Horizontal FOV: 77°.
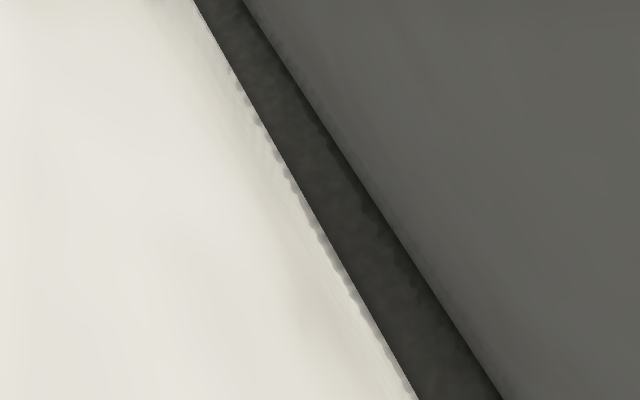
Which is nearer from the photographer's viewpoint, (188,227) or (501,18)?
(188,227)

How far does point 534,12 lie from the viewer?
24.0 cm

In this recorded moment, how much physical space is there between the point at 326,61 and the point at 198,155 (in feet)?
2.519

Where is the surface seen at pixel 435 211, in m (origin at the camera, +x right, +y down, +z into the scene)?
(0.200, 0.020, 0.695)

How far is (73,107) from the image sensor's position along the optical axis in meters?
0.075

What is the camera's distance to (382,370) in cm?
44.1

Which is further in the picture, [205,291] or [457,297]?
[457,297]

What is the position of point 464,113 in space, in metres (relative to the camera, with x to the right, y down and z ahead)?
(0.142, -0.085, 0.395)

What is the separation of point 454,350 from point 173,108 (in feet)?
3.898

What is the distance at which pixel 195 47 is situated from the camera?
0.437 m

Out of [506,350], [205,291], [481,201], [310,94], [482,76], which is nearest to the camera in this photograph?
[205,291]

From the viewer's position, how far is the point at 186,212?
0.339 feet

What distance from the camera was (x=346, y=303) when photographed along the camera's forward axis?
0.482 metres

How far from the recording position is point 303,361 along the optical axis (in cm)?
13.4

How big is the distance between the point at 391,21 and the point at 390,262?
3.099 feet

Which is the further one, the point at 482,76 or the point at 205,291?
the point at 482,76

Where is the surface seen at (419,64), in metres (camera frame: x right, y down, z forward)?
(0.107, -0.146, 0.431)

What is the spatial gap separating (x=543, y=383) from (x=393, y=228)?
0.682 m

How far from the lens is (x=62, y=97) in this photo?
7.3cm

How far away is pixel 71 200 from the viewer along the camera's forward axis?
5.8cm

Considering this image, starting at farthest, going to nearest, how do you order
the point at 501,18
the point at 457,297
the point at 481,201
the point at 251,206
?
the point at 457,297 → the point at 481,201 → the point at 501,18 → the point at 251,206

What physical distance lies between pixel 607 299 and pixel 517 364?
47.4cm

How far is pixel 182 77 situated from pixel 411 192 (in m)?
0.618
